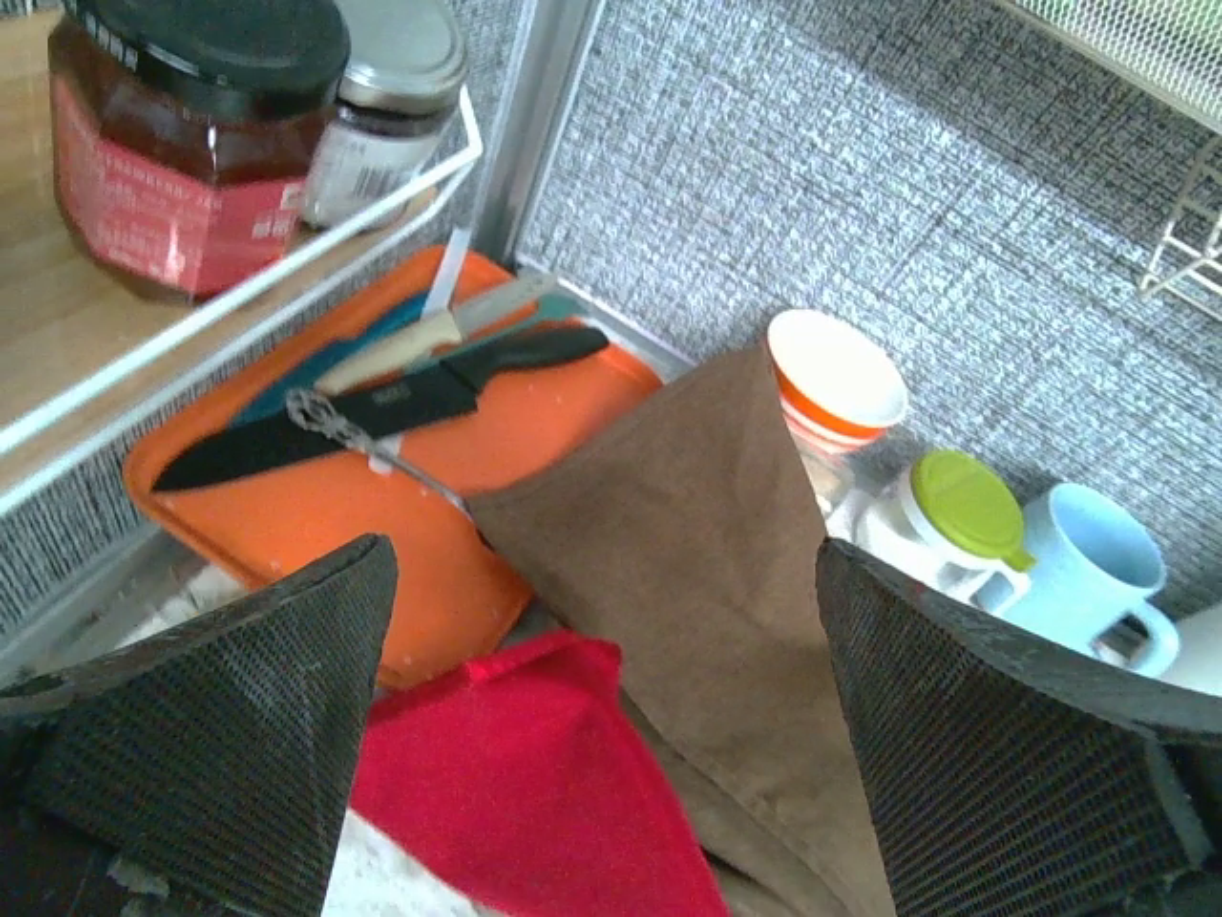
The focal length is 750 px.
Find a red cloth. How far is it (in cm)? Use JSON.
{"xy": [506, 772], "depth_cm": 33.0}
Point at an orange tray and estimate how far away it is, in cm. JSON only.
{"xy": [260, 526], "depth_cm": 40.2}
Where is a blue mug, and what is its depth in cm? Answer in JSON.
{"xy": [1096, 572], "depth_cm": 48.0}
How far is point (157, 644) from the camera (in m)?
0.092
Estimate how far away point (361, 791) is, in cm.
32.0
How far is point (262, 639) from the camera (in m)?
0.095
